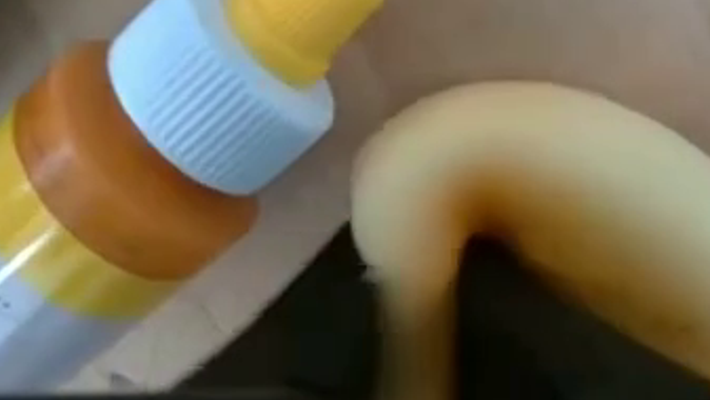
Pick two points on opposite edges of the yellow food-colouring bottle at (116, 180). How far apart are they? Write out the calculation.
Real span ≈ 3.1 cm
Endpoints: (29, 93), (202, 266)
Apparent span = √((202 − 29)² + (266 − 93)²) = 245 px
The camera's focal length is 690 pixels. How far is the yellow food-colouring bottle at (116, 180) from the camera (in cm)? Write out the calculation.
Depth = focal length × real span / apparent span = 690 × 3.1 / 245 = 8.7 cm
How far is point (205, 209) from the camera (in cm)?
8.7
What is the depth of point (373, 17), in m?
0.10
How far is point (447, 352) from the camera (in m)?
0.09
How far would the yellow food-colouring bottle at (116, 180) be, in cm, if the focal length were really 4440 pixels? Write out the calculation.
Depth = focal length × real span / apparent span = 4440 × 3.1 / 245 = 56.2 cm
